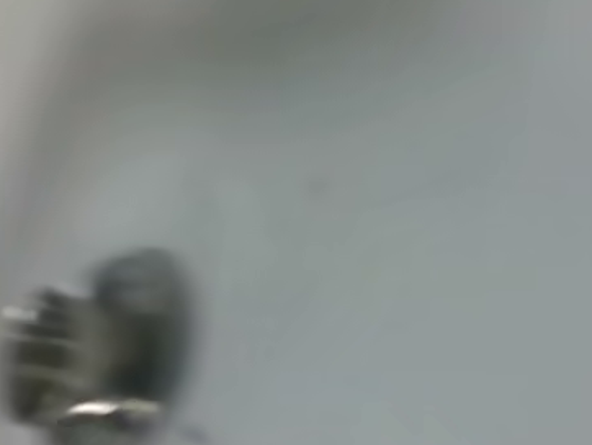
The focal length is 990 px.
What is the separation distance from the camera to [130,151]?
0.473 m

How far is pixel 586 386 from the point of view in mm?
289

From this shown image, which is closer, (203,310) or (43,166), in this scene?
(203,310)

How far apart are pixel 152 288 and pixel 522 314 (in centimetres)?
18.3

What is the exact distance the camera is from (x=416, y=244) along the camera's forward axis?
0.344 metres

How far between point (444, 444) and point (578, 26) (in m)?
0.141

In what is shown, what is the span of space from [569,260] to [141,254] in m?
0.209

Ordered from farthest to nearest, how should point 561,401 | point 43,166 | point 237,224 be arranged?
point 43,166 → point 237,224 → point 561,401

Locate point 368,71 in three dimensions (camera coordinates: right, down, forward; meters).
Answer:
(0.028, -0.058, 0.380)

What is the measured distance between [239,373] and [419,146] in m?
0.113

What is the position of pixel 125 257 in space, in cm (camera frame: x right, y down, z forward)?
(-7.7, 1.6, 45.3)

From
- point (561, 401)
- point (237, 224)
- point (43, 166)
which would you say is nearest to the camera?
point (561, 401)

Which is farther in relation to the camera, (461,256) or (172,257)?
(172,257)

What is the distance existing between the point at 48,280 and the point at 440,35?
0.237 m

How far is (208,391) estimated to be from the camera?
1.294ft

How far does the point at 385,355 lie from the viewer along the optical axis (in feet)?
1.118

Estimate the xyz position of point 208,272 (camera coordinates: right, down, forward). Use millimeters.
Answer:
(-36, 21, 413)

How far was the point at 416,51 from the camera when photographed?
1.201ft

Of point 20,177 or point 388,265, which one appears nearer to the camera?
point 388,265

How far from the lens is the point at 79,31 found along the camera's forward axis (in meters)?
0.531

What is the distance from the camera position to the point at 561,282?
0.993 ft

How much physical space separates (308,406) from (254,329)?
4.3 centimetres

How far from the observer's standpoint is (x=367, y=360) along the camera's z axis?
346 millimetres
